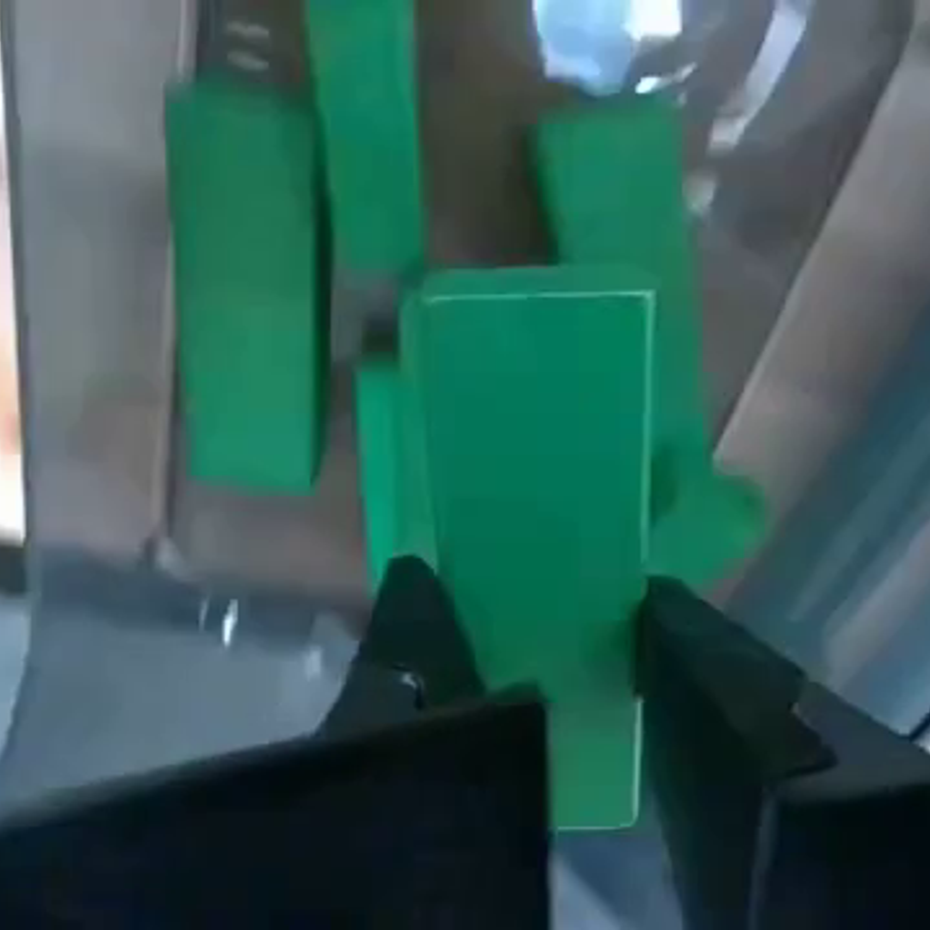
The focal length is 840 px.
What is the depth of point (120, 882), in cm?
3.9
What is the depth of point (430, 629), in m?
0.083
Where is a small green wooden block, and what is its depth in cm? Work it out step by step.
Pixel: (368, 143)
Opposite edges: (324, 140), (417, 136)
Size in pixels = √((417 − 324)² + (140 − 136)²) = 93 px
Actual size ≈ 1.4 cm
Depth = focal length × actual size ÷ size in pixels = 840 × 1.4 ÷ 93 = 12.6 cm
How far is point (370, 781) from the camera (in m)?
0.046
